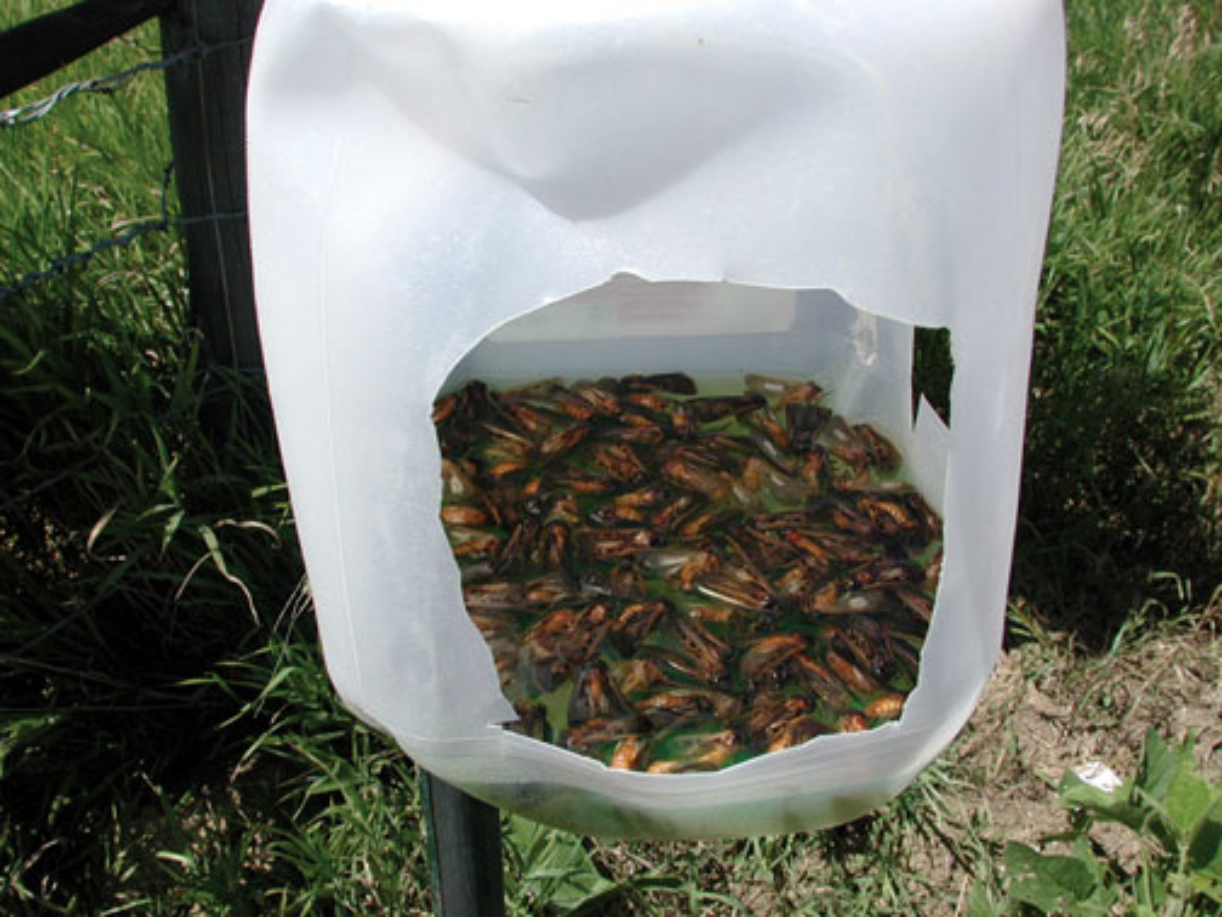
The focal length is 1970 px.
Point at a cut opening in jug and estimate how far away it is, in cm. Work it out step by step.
Position in the image: (692, 517)
Edges: (449, 377), (920, 648)
Apparent size = sqrt((920 - 449)**2 + (648 - 377)**2) = 543 px
Real size ~ 11.2 cm
Depth = focal length * real size / apparent size = 1970 * 11.2 / 543 = 40.6 cm
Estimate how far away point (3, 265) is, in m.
0.544
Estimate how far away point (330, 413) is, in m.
0.325
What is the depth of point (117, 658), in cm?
51.4
